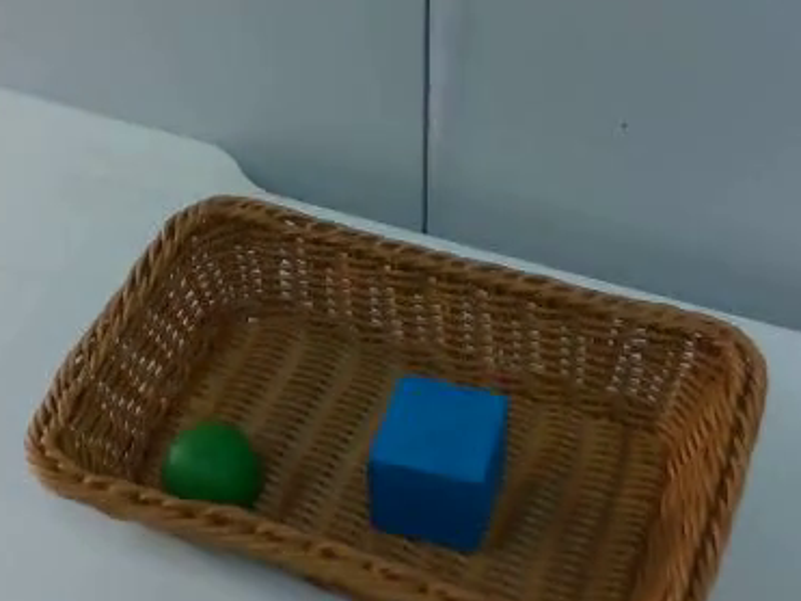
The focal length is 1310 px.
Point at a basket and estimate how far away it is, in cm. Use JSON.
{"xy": [262, 318], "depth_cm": 67.5}
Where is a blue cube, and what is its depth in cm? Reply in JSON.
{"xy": [435, 470], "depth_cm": 53.9}
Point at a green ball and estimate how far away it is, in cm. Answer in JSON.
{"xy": [210, 459], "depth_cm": 56.7}
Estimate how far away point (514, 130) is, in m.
0.705
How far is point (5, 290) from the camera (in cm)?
72.7
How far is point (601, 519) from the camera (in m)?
0.586
